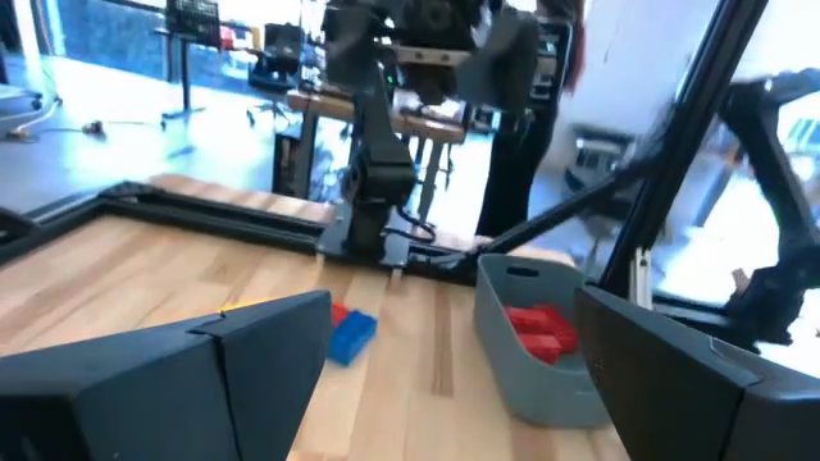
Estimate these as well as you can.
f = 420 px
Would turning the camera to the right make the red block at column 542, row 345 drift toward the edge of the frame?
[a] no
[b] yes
[a] no
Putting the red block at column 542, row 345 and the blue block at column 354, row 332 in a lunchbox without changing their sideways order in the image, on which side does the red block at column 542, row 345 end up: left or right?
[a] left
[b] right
[b] right
